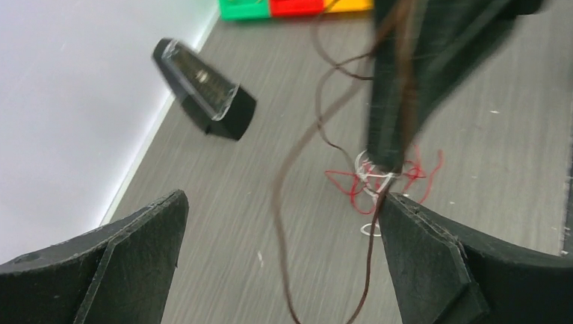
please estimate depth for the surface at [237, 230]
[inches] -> Roughly 21.1 in.
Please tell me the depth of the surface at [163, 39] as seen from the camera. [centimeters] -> That's 47.7 cm.
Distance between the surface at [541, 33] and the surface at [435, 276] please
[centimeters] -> About 59.8 cm, straight-line.
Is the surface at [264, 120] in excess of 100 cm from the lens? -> No.
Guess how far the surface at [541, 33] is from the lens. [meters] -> 0.501 m or so.
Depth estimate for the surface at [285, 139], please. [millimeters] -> Around 576 mm.
